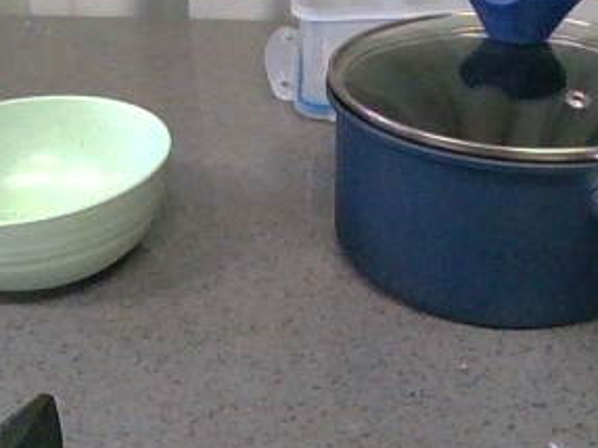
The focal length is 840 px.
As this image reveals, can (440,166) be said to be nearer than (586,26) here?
Yes

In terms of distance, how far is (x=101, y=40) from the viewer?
27.88 inches

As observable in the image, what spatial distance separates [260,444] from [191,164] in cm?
23.7

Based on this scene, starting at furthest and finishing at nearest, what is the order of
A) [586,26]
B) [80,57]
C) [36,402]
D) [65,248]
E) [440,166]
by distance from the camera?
[80,57], [586,26], [65,248], [440,166], [36,402]

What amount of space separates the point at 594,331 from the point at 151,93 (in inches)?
14.60

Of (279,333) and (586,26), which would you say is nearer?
(279,333)

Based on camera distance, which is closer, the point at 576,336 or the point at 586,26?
the point at 576,336

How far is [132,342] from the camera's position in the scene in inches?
14.14

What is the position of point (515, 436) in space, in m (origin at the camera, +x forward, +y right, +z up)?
(0.307, 0.081, -0.079)

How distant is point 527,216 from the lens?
32.5 centimetres

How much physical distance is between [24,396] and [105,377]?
0.105 feet

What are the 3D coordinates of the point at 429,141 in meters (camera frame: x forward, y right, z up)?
(0.325, 0.051, 0.032)

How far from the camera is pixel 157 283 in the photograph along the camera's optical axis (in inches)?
15.61

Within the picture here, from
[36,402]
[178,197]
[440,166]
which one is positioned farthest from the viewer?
[178,197]

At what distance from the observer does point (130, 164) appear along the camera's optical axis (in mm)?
437

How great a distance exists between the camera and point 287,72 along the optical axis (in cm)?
61.2

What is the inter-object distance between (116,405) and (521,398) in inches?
6.25

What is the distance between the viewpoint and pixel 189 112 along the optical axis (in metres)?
0.577

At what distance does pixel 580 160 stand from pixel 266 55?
0.371m

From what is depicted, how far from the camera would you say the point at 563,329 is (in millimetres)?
362

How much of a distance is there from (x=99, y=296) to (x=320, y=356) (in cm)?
11.1

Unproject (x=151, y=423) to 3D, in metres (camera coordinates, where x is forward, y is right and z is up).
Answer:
(0.316, -0.056, -0.076)

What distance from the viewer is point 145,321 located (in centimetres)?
37.2
